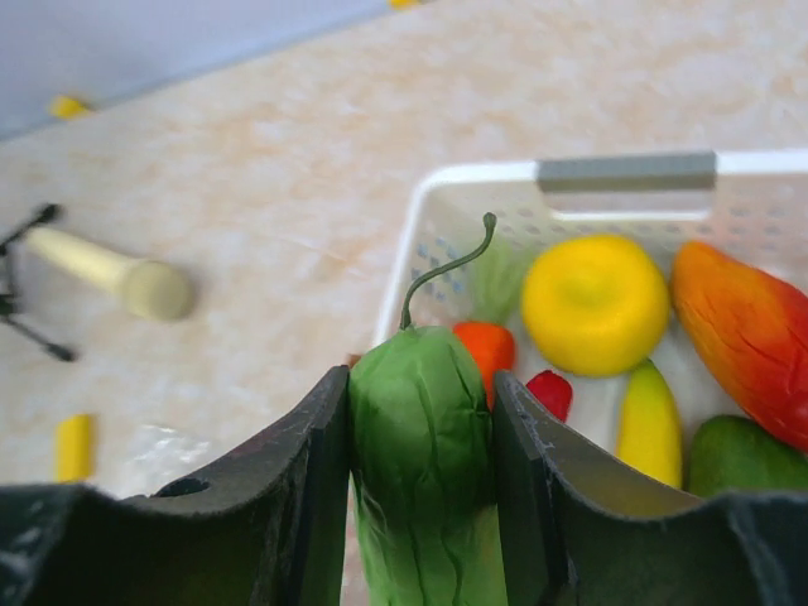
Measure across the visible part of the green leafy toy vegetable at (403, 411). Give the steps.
Actual size ≈ 3.2 cm
Opposite edges: (351, 413), (486, 409)
Apparent size = √((486 − 351)² + (413 − 409)²) = 135 px
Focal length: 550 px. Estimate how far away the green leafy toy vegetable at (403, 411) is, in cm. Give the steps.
Distance = focal length × actual size ÷ apparent size = 550 × 3.2 ÷ 135 = 13.0 cm
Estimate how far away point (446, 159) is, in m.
0.405
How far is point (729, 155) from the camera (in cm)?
23.6
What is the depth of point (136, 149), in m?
0.565
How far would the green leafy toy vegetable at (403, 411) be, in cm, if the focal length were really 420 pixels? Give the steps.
Distance = focal length × actual size ÷ apparent size = 420 × 3.2 ÷ 135 = 10.0 cm
